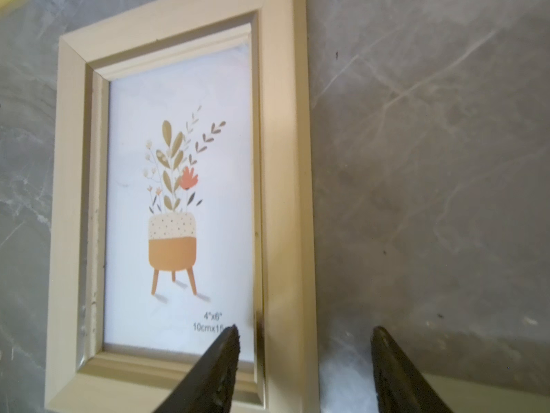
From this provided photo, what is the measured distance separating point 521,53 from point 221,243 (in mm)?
151

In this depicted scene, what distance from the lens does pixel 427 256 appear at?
93 mm

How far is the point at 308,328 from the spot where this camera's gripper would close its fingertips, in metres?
0.007

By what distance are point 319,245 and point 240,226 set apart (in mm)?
40

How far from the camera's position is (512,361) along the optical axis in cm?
8.1

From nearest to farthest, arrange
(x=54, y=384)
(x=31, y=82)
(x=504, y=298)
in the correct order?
(x=504, y=298)
(x=54, y=384)
(x=31, y=82)

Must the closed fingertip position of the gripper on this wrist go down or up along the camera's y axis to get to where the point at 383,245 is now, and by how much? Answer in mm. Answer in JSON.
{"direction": "up", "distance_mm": 35}

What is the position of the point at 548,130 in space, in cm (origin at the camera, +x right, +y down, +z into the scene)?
(10.7, -2.8, 8.2)

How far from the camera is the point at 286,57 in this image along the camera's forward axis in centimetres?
10.7

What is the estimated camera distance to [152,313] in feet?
0.426

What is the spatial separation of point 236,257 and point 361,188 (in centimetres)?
6.8

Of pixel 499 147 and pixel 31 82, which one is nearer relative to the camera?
pixel 499 147

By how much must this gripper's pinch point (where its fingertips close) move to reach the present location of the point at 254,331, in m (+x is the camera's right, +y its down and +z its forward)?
(-0.018, 0.001, 0.009)

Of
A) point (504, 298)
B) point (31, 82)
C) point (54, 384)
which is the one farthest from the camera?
point (31, 82)

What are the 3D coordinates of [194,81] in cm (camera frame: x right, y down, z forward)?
(-4.4, -6.4, 13.1)

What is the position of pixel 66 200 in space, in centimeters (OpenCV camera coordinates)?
(-11.9, -0.3, 14.4)

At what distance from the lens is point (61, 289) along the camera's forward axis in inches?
5.43

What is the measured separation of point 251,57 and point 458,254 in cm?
12.6

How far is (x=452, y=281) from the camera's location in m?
0.089

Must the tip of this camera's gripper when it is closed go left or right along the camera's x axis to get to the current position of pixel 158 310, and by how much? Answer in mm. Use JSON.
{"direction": "left", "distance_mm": 70}

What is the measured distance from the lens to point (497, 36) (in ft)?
0.290

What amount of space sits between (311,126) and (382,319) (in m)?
0.089

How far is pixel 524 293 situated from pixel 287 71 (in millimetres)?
129

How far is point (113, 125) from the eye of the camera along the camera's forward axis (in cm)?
15.0

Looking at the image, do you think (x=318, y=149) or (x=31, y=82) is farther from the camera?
(x=31, y=82)

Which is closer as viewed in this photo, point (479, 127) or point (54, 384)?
point (479, 127)

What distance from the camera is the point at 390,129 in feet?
0.334
